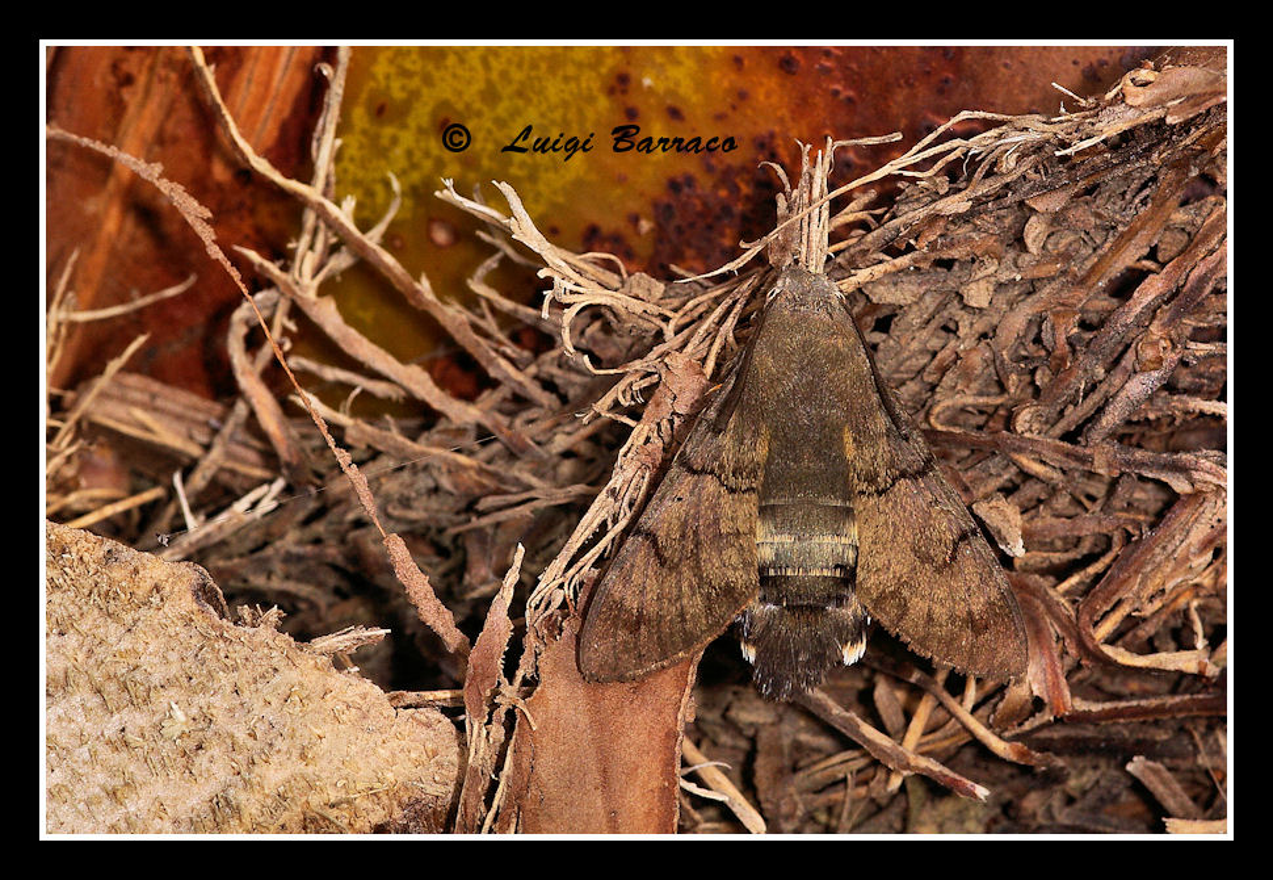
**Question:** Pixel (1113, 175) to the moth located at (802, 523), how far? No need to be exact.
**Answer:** About 3 centimetres.

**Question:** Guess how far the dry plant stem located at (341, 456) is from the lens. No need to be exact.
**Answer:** About 8 centimetres.

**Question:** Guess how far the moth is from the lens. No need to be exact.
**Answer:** About 8 centimetres.

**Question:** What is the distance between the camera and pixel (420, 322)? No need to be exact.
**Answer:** About 9 centimetres.

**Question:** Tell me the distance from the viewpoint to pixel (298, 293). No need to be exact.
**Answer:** About 9 centimetres.

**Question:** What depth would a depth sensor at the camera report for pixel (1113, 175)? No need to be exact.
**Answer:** About 8 centimetres.

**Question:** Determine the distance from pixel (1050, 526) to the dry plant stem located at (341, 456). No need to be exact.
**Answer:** About 5 centimetres.

